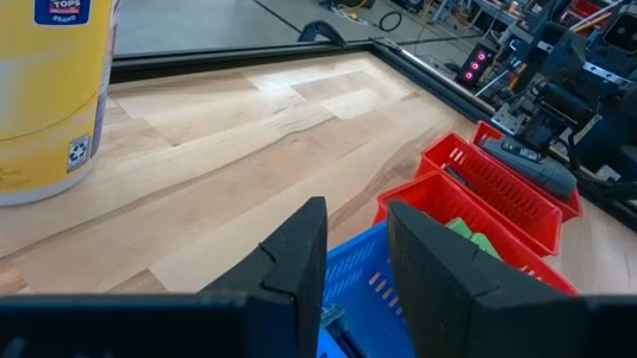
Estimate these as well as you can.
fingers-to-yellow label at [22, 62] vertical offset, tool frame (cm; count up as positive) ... 3.2
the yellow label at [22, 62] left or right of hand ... left
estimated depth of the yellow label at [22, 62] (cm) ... 17.9
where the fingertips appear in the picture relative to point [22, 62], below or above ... below
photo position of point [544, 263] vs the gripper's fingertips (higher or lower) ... lower
